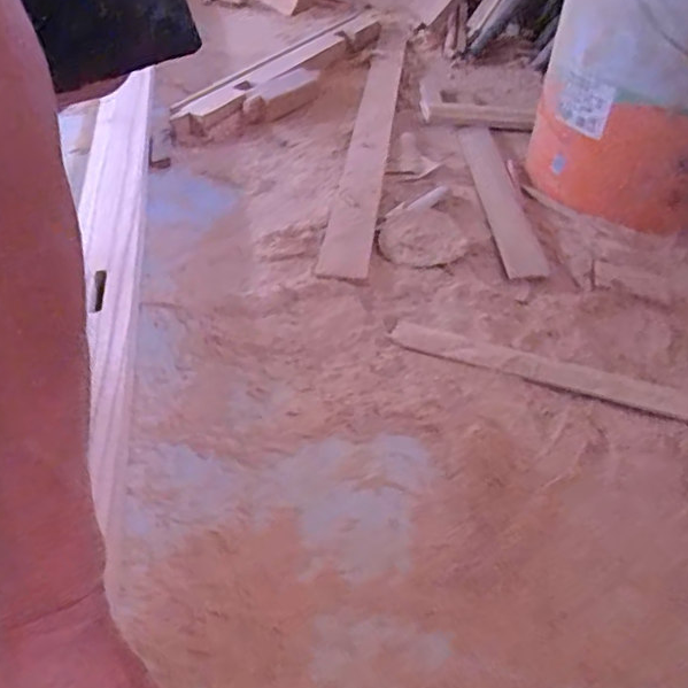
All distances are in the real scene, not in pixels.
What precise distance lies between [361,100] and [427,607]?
85.5 cm

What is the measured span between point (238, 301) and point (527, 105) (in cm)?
90.3

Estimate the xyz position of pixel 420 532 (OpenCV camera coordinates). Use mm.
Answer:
(56, 136, 489)

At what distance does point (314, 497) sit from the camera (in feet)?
1.645

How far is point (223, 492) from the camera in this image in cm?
49.5

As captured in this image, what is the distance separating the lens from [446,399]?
58.7 cm

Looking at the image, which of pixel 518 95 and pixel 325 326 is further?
pixel 518 95

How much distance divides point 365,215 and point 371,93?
0.421m

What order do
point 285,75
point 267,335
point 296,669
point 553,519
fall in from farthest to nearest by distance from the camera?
1. point 285,75
2. point 267,335
3. point 553,519
4. point 296,669

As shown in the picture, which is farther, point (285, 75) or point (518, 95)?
point (518, 95)

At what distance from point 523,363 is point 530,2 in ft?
3.538

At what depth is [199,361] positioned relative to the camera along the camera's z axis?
0.594 m

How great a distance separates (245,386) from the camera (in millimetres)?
576

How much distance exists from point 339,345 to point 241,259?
0.170 m

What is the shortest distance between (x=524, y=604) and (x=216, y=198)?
22.23 inches

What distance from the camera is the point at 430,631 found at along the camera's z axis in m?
0.430

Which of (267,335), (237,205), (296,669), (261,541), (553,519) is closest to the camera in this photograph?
(296,669)

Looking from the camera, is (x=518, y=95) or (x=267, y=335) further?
(x=518, y=95)

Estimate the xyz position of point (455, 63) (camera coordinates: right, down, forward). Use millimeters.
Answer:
(211, -530, 1275)

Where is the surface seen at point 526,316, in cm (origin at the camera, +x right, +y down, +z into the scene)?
(18.9, -2.9, 69.8)

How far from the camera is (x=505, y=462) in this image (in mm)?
542

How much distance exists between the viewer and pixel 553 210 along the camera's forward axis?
0.863 m

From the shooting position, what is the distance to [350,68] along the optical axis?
3.907ft
